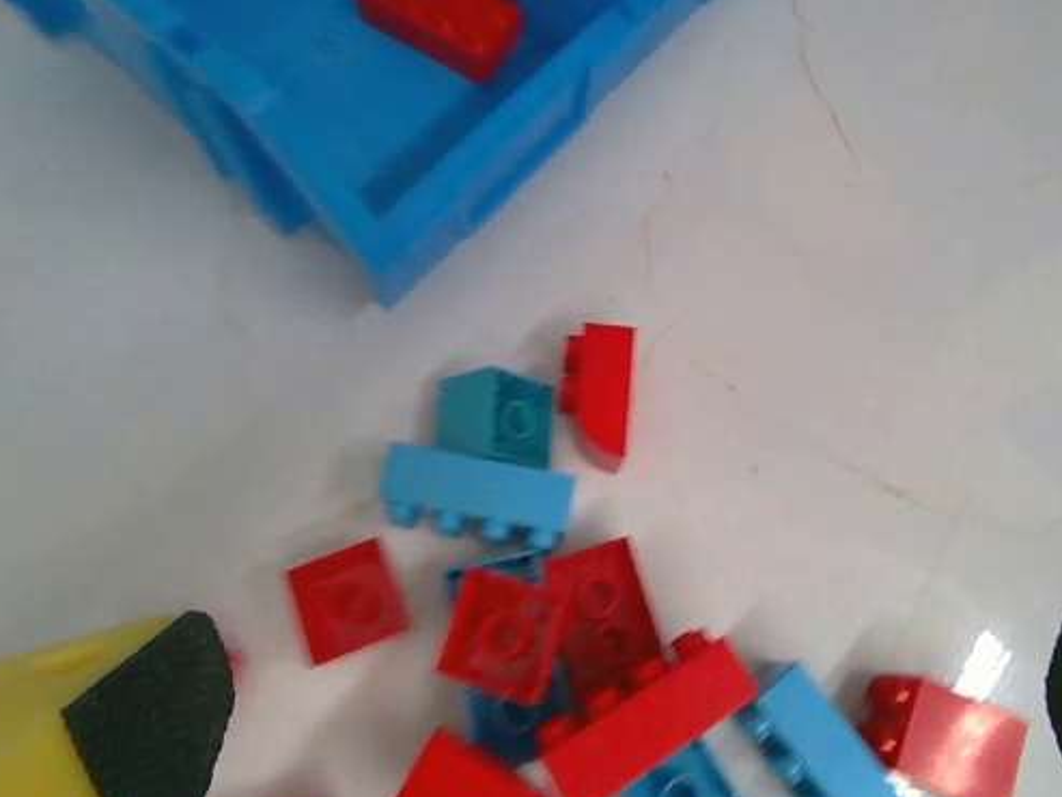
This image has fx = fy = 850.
- To bring the red lego @ (x=957, y=746) to the small bright red plastic brick @ (x=502, y=642), is the motion to the right or to the left in the image?
- left
- Is the red lego @ (x=957, y=746) less than 1.7 cm wide from edge to edge? Yes or no?
- no
- Quick one: the small bright red plastic brick @ (x=502, y=642) narrower than 1 cm? Yes or no?
- no
